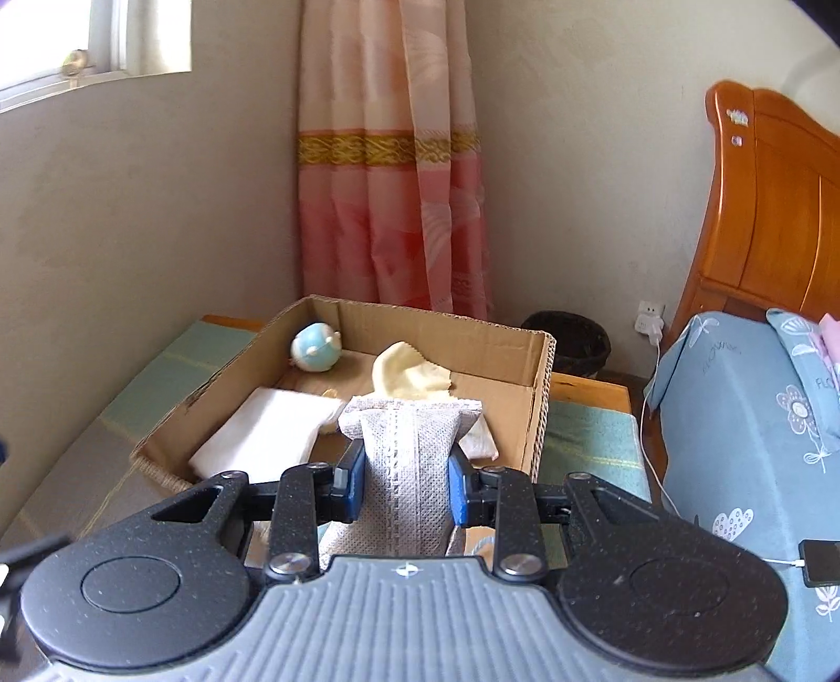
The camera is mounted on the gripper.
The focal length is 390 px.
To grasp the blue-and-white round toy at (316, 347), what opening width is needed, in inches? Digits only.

1.8

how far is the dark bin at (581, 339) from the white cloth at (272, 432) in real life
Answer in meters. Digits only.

0.998

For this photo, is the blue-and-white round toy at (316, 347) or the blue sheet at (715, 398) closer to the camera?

blue-and-white round toy

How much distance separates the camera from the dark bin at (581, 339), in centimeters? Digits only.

107.2

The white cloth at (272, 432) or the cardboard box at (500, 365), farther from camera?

cardboard box

